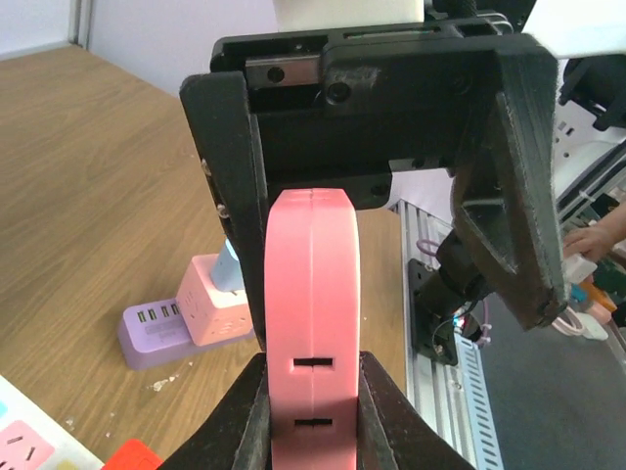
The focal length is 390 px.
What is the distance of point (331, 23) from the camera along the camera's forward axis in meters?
0.153

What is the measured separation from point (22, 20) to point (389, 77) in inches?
29.90

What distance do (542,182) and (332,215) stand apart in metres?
0.066

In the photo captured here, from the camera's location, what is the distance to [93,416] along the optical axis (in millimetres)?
299

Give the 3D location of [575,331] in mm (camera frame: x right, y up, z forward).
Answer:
(512, -179, 735)

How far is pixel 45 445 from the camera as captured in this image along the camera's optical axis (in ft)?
0.818

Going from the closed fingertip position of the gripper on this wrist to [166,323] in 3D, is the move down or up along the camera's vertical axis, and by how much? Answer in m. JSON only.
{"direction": "down", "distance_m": 0.043}

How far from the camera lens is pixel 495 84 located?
115 millimetres

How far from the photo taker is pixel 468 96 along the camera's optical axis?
12.8 centimetres

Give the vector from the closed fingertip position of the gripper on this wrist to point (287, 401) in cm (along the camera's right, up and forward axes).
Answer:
(-0.5, 0.5, -2.7)

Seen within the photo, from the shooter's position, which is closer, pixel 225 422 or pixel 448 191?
pixel 225 422

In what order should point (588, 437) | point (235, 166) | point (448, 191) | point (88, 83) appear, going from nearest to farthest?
point (235, 166) < point (588, 437) < point (88, 83) < point (448, 191)

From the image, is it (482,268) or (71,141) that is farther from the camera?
(71,141)

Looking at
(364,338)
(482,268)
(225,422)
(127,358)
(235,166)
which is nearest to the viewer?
(225,422)

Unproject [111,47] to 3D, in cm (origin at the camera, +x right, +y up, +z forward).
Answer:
(-39.8, 38.0, 75.3)

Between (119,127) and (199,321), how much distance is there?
39.6 centimetres

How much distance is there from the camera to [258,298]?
9.4 centimetres

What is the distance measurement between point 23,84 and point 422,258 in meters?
0.692

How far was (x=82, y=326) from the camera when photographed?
0.345m

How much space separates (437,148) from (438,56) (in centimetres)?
4.5

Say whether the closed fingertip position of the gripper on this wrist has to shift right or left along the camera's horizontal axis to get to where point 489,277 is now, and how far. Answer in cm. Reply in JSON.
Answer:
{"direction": "right", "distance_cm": 5.7}

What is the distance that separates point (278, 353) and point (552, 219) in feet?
0.256

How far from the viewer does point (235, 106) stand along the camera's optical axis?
0.357 feet

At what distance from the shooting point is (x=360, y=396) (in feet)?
0.253

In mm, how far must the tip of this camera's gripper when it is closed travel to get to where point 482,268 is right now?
71

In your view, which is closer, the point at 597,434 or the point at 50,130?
the point at 50,130

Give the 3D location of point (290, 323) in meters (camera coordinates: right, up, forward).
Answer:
(-0.004, -0.014, 0.066)
